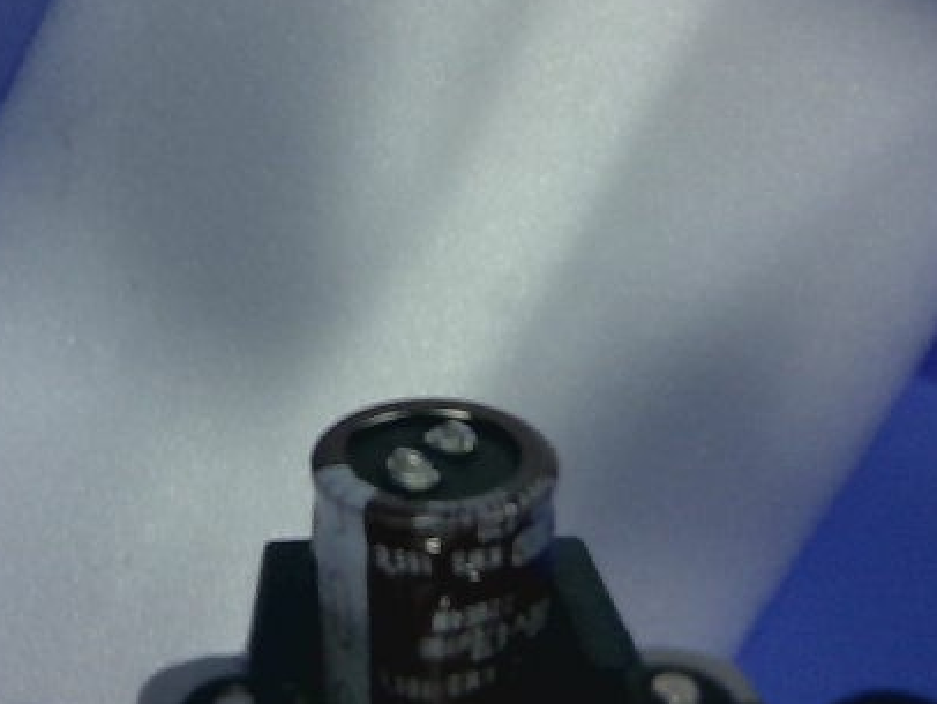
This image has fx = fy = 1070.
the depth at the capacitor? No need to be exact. Roughly 12 cm from the viewpoint.
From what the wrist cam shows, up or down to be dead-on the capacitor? The gripper should go up.
